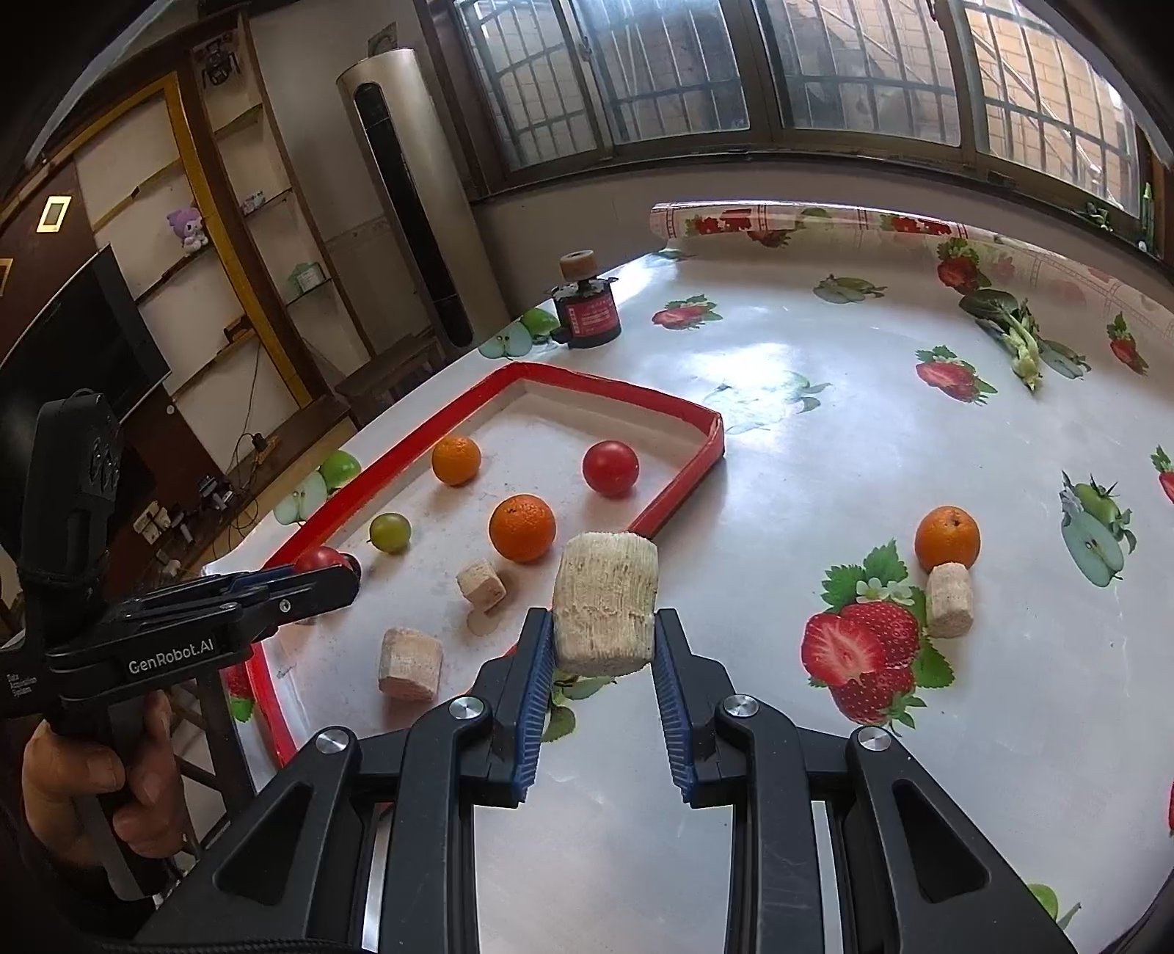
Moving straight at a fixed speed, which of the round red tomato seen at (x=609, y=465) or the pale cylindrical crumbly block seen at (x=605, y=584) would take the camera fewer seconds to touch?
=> The pale cylindrical crumbly block.
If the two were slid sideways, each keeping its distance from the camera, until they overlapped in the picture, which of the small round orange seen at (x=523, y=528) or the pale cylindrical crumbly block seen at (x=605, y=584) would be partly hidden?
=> The small round orange.
